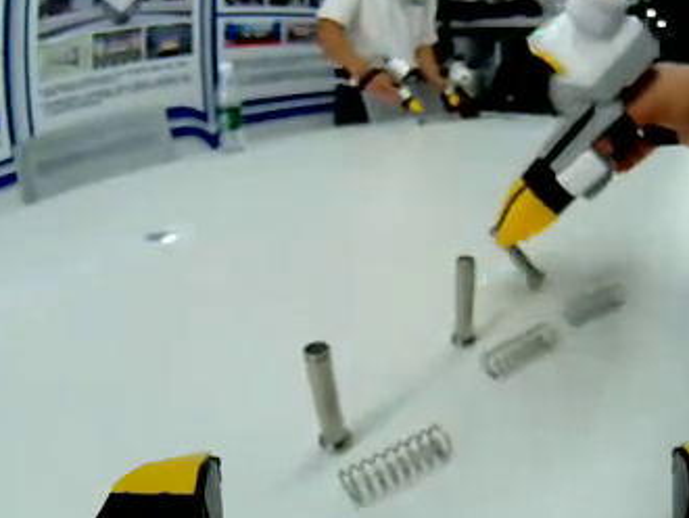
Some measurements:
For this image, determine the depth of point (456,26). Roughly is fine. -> Roughly 218cm.
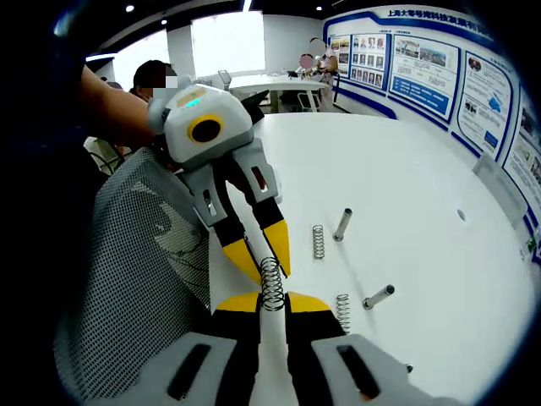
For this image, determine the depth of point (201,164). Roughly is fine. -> Roughly 16cm.
